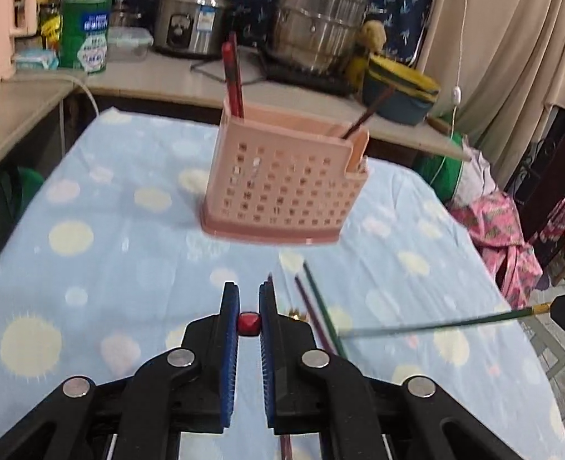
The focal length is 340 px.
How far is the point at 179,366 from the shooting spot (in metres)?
0.076

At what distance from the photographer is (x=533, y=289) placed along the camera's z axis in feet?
2.974

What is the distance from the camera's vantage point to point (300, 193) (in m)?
0.386

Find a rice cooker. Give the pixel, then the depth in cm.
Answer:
[192, 16], 79.6 cm

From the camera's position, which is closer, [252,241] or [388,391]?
[388,391]

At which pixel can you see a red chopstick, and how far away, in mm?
(249, 323), 116 mm

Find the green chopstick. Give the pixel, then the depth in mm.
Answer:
[445,326], 376 mm

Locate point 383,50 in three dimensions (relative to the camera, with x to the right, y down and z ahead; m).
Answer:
(0.358, -0.597, 1.018)

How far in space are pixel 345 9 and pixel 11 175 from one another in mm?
932

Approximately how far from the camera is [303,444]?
0.797 ft

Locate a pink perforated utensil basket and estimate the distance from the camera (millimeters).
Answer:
(281,181), 365 millimeters

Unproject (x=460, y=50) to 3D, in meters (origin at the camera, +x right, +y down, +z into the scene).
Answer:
(0.709, -0.668, 1.063)

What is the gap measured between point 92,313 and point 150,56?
84.1 centimetres

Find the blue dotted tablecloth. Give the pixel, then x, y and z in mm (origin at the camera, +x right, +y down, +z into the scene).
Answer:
[114, 264], at (-170, 38, 319)

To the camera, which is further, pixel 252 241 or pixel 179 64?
pixel 179 64

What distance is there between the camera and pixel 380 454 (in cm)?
5.3

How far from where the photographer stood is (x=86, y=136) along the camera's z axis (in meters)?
0.475

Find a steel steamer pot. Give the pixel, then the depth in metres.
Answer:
[320, 14], 0.776 metres

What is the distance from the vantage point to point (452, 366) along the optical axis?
1.122ft

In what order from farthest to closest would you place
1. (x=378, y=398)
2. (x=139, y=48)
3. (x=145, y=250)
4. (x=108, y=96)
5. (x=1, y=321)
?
(x=139, y=48) > (x=108, y=96) > (x=145, y=250) > (x=1, y=321) > (x=378, y=398)

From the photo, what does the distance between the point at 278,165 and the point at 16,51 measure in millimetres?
814

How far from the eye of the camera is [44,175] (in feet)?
2.245
